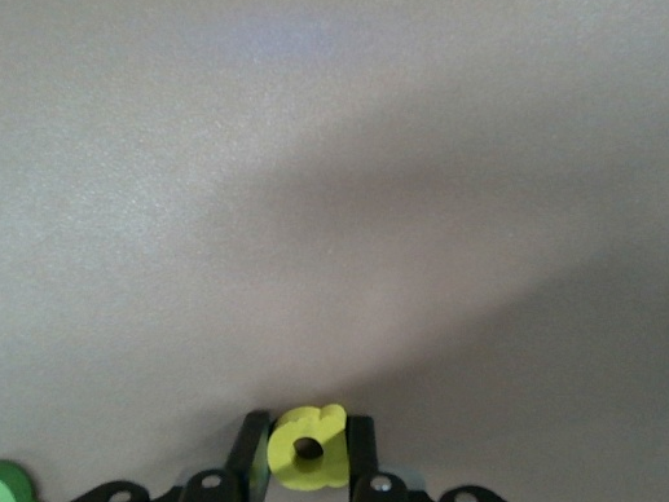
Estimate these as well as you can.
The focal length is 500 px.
Determine the distance from the surface at x=132, y=180 to the surface at x=485, y=21.
11.1 centimeters
Let me know the depth of the surface at x=485, y=21.
13.9 centimeters
Depth to the surface at x=413, y=181, please.
14.6 centimeters
Quick one: depth of the surface at x=428, y=8?
13.9 centimeters
depth of the surface at x=567, y=450
15.7 centimeters
Quick one: depth of the surface at x=351, y=264?
15.0 centimeters
In three-dimensional space, how far apart are the surface at x=413, y=181 and the surface at x=428, y=8?
4.8 centimeters
